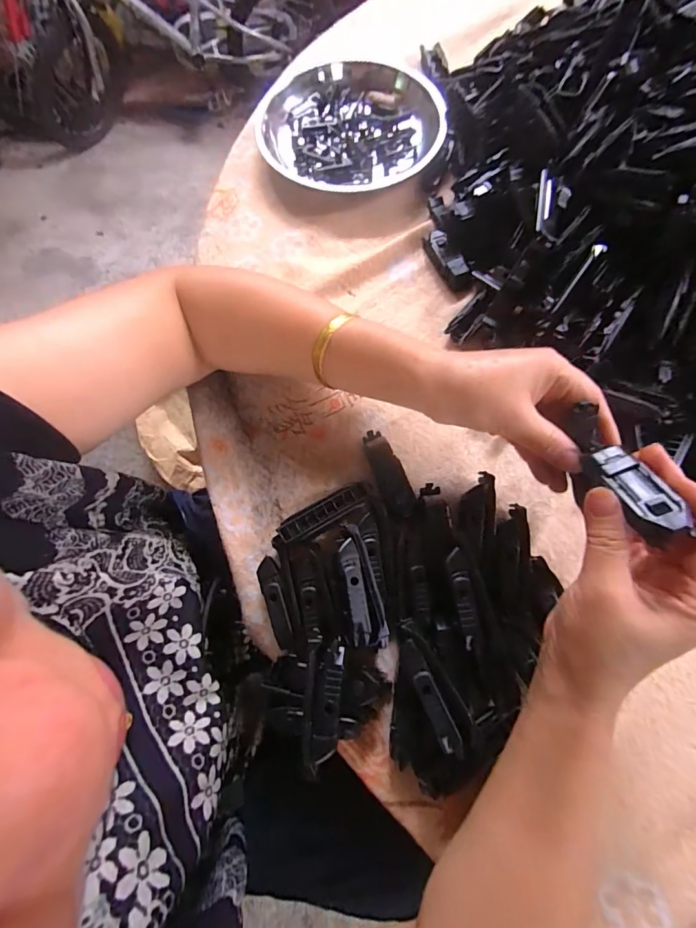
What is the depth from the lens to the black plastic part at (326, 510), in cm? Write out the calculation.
Edge pixels: (273, 544), (368, 490)
Actual size across the view ≈ 8.2 cm
Apparent size = √((368 - 273)² + (544 - 490)²) = 109 px
Focal length ≈ 400 px
Distance from the camera = focal length · actual size / apparent size = 400 · 8.2 / 109 = 30.1 cm
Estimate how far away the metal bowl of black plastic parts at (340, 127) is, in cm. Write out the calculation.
Edge pixels: (254, 127), (448, 127)
Actual size across the view ≈ 20.3 cm
Apparent size = 448 - 254 = 194 px
Distance from the camera = focal length · actual size / apparent size = 400 · 20.3 / 194 = 41.9 cm
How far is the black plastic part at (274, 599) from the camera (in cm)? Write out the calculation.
Edge pixels: (265, 557), (290, 653)
Actual size across the view ≈ 7.1 cm
Apparent size = √((290 - 265)² + (653 - 557)²) = 99 px
Distance from the camera = focal length · actual size / apparent size = 400 · 7.1 / 99 = 28.7 cm
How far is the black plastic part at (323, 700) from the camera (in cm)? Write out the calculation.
Edge pixels: (327, 645), (315, 777)
Actual size across the view ≈ 8.2 cm
Apparent size = √((327 - 315)² + (777 - 645)²) = 133 px
Distance from the camera = focal length · actual size / apparent size = 400 · 8.2 / 133 = 24.7 cm
